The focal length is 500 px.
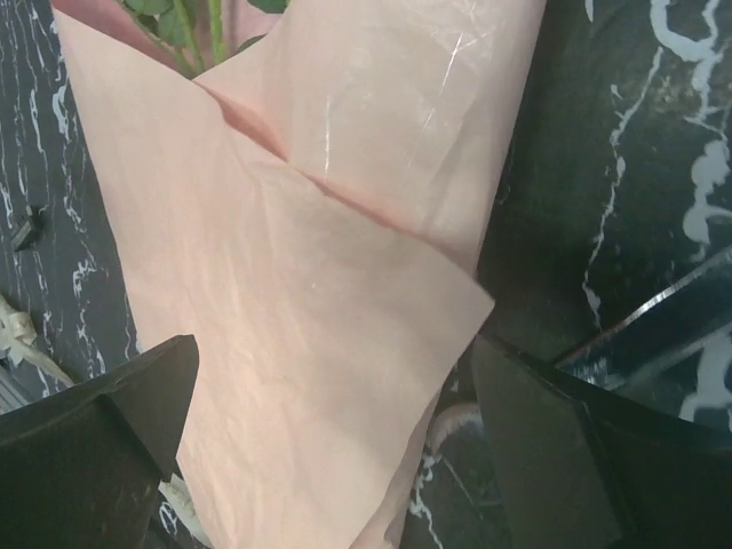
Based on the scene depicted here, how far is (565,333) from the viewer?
182 millimetres

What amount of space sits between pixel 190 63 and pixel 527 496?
0.233m

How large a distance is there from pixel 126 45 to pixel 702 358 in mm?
284

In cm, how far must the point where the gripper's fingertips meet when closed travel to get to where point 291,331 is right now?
7.2

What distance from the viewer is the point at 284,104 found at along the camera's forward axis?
192mm

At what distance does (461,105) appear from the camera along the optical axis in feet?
0.498

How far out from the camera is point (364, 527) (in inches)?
7.75

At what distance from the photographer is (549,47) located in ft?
0.538

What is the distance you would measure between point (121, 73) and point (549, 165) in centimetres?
21.8

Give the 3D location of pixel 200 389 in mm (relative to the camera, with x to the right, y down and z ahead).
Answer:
(-95, 66, 277)

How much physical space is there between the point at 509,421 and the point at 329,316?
0.095 meters

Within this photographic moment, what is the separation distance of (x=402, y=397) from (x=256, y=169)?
0.108 m

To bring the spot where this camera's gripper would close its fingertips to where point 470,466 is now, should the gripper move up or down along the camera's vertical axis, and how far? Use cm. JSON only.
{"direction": "down", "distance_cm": 6.4}

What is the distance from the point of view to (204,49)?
9.34 inches

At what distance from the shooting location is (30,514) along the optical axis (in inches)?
2.57

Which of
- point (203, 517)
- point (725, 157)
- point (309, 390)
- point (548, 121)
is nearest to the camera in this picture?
point (725, 157)

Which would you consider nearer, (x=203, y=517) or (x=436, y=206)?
(x=436, y=206)

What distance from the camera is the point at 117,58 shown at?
0.251 meters

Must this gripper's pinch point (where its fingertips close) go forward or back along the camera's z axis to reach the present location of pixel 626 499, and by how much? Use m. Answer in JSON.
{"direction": "back", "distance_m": 0.077}

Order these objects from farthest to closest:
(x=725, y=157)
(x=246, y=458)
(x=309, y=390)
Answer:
(x=246, y=458) → (x=309, y=390) → (x=725, y=157)

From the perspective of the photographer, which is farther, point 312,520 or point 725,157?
point 312,520

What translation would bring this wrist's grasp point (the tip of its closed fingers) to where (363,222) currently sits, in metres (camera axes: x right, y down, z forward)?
(0.008, -0.039, 0.028)

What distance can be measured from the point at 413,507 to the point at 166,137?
224 millimetres

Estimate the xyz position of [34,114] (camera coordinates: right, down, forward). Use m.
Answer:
(-0.286, -0.138, 0.411)

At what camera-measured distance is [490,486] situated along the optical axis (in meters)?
0.215

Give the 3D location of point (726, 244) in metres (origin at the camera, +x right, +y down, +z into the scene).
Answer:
(0.104, -0.009, 0.148)
